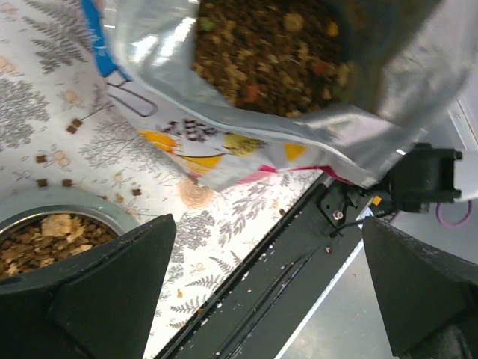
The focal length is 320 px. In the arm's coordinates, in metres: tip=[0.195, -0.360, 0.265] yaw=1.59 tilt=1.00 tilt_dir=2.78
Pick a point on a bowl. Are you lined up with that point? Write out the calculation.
Bowl: at (36, 197)
Going straight down, the gripper lands at: (158, 203)
Error right in the picture ≈ -0.115 m
Error up in the picture ≈ 0.007 m
Picture right, in the arm's axes = (cos(yaw), sin(yaw)) = (cos(1.59), sin(1.59)) = (-0.019, 1.000)
Picture up, in the arm's axes = (-sin(yaw), cos(yaw)) = (-1.000, -0.019)
Move = error right * picture right + error up * picture up = -0.115 * (-0.019, 1.000) + 0.007 * (-1.000, -0.019) = (-0.005, -0.115) m
New position = tip + move = (0.195, -0.360) + (-0.005, -0.115) = (0.190, -0.475) m
Length of the move = sqrt((-0.005)^2 + (-0.115)^2) = 0.115 m
Lined up (within 0.02 m)? 0.115 >= 0.02, so no
